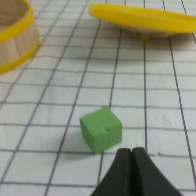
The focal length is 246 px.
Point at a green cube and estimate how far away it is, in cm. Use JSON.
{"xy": [101, 130], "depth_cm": 25.3}
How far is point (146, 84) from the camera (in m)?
0.369
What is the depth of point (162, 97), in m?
0.346
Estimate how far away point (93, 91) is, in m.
0.357
